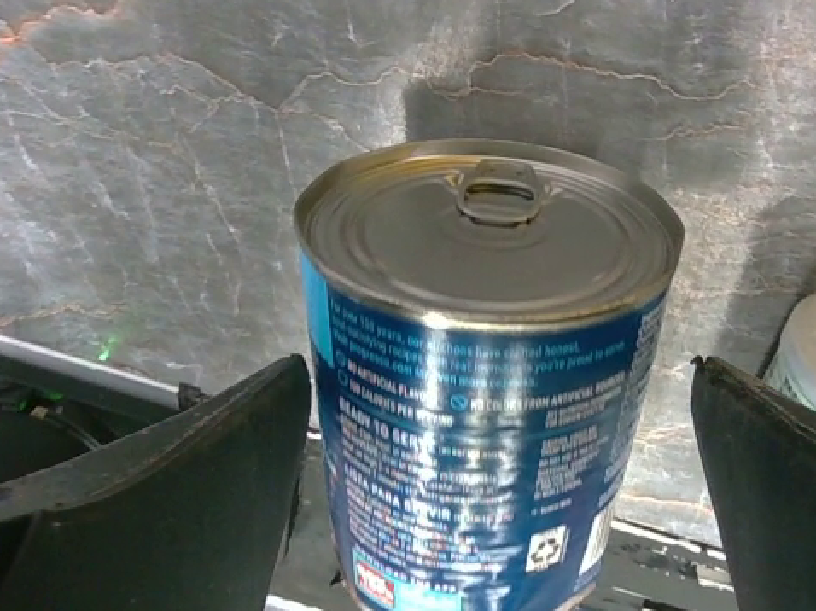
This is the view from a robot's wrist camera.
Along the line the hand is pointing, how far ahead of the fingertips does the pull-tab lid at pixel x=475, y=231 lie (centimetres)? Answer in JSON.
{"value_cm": 2.3}
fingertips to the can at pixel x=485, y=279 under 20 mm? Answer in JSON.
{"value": false}
